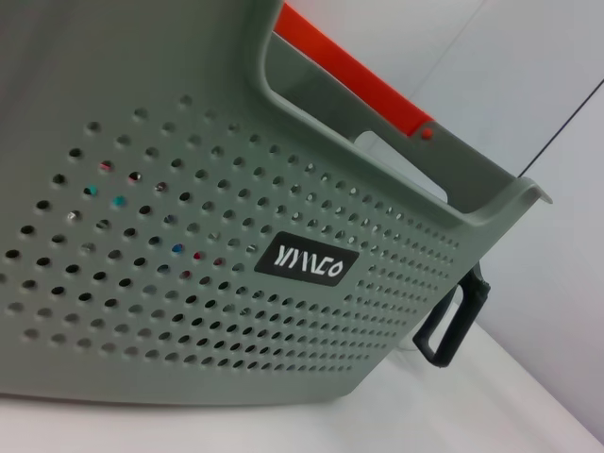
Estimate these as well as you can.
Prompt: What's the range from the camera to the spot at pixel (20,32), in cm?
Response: 14.8

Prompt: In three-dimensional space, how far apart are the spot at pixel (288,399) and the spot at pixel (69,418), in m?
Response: 0.134

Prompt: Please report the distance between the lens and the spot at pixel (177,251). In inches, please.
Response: 8.4

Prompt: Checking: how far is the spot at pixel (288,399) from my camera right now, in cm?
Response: 33.6

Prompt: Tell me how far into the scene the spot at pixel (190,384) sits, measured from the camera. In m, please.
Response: 0.268

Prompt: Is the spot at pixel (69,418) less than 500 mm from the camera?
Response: Yes.

